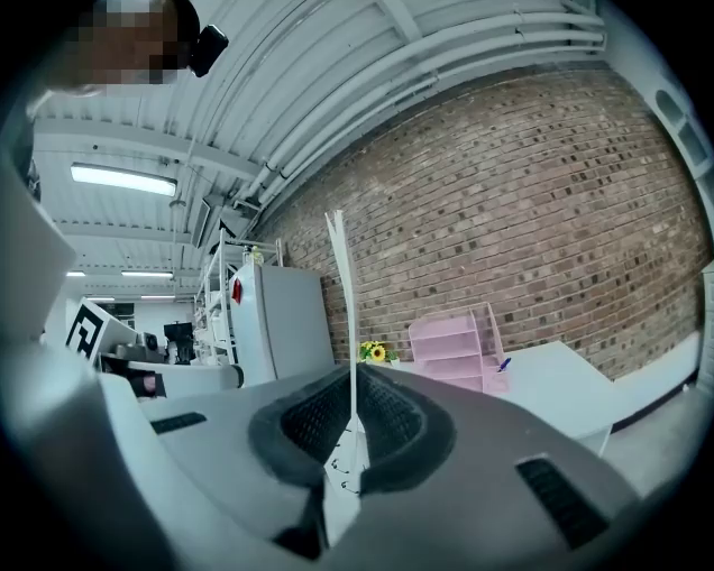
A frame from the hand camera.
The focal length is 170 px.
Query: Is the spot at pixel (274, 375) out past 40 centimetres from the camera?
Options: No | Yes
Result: Yes
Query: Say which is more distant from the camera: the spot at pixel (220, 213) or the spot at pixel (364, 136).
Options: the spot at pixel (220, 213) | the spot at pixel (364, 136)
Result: the spot at pixel (220, 213)
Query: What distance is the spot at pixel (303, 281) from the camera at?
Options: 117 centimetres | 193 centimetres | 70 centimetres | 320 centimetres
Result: 117 centimetres
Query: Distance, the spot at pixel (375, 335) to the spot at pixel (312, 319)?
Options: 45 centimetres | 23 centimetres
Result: 45 centimetres
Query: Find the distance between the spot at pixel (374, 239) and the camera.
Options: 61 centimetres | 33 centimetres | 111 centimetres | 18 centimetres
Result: 111 centimetres
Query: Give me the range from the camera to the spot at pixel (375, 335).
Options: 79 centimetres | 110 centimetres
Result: 110 centimetres
